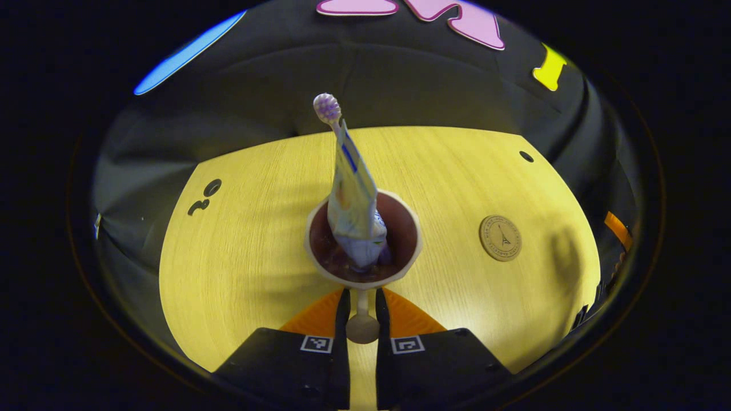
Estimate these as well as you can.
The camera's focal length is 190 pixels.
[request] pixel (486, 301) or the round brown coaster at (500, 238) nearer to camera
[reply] pixel (486, 301)
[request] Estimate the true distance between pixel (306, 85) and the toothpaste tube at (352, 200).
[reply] 309 mm
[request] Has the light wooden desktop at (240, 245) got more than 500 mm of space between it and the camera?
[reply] no
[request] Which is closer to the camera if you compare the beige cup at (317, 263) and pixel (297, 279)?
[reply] the beige cup at (317, 263)
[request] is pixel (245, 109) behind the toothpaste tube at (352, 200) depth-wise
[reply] yes
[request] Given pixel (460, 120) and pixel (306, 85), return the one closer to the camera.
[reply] pixel (306, 85)
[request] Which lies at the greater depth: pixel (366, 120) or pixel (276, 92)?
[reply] pixel (366, 120)
